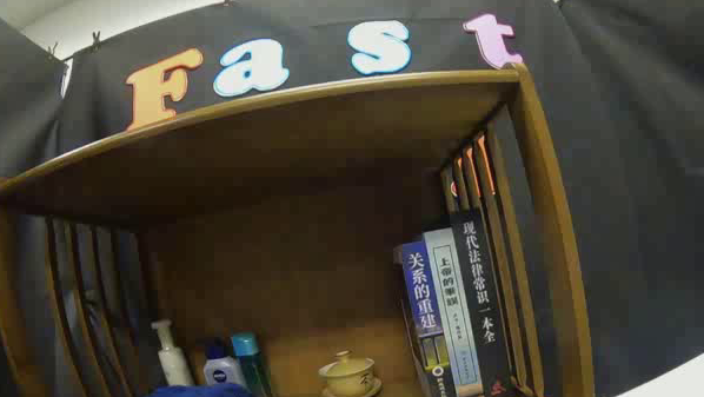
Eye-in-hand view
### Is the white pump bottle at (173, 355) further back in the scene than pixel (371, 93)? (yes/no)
Yes

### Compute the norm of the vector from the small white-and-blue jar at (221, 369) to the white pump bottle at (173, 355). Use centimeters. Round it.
About 10 centimeters

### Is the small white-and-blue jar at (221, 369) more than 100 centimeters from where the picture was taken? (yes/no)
No

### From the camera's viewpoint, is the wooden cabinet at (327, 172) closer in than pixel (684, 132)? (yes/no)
Yes

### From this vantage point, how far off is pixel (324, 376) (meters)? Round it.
About 0.53 meters

